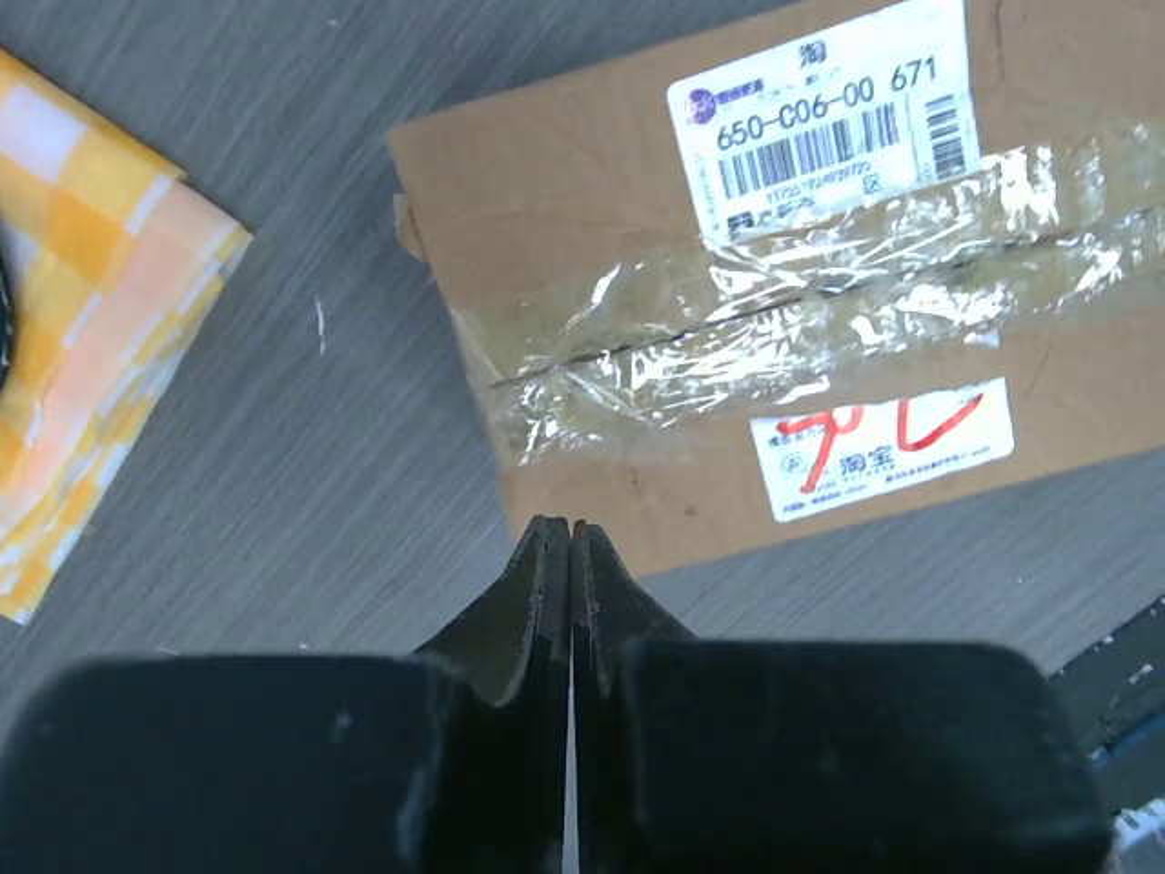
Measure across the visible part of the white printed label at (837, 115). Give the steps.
Real size ~ 7.5 cm
Edge pixels: (683, 164), (967, 76)
Size in the image = sqrt((967 - 683)**2 + (164 - 76)**2) = 297 px
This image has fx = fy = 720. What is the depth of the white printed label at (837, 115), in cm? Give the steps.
Distance from the camera = focal length * real size / size in the image = 720 * 7.5 / 297 = 18.2 cm
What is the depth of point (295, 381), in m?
0.302
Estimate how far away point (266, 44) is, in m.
0.258
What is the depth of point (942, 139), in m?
0.187
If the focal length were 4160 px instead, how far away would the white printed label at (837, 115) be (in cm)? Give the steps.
Distance from the camera = focal length * real size / size in the image = 4160 * 7.5 / 297 = 105.1 cm
